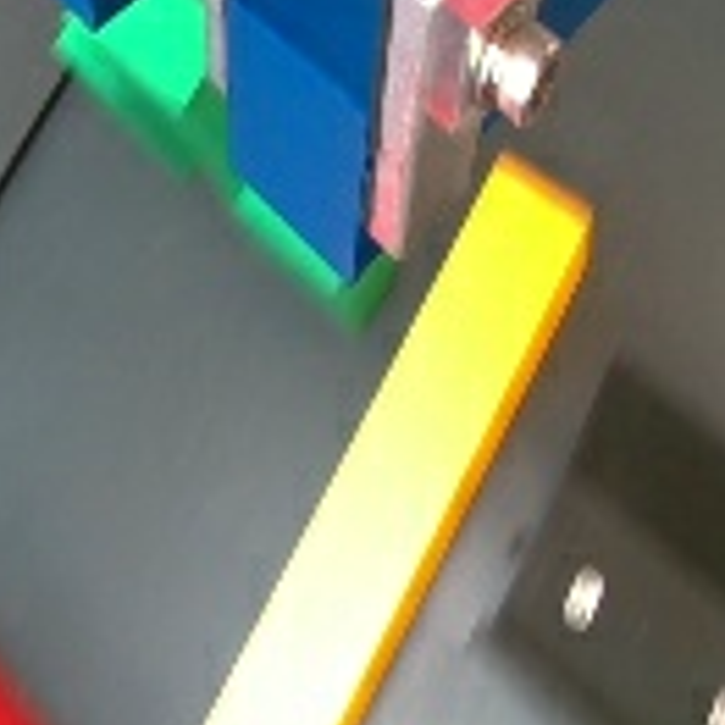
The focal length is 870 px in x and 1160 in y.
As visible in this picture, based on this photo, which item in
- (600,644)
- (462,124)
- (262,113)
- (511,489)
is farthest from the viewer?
(511,489)

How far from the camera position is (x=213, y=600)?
34.5 centimetres

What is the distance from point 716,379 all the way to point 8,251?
0.31 metres

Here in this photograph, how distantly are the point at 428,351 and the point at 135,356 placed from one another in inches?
5.42

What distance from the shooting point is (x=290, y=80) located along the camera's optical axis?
141mm

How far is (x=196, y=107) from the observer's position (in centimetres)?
28.3

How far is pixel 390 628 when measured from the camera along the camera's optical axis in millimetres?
301

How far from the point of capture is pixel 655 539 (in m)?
0.31

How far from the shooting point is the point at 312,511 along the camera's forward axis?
34.5 centimetres

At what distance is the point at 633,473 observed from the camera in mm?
307

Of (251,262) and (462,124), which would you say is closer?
(462,124)

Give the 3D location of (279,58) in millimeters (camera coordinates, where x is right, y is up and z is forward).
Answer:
(-14, 38, 141)

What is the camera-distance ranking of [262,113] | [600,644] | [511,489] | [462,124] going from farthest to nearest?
[511,489] > [600,644] > [262,113] > [462,124]

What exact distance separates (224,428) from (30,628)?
0.10 metres

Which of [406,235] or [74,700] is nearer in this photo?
[406,235]

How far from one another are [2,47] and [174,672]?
0.756ft

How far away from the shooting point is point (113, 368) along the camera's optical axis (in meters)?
0.38

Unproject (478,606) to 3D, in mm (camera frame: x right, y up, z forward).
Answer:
(41, -66, 326)

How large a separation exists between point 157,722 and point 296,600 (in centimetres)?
8.2

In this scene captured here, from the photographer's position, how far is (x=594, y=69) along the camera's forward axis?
0.36 metres

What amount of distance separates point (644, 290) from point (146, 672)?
22.3cm

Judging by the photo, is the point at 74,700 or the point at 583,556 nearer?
the point at 583,556

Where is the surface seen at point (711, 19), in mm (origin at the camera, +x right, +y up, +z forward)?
(139, 104, 357)
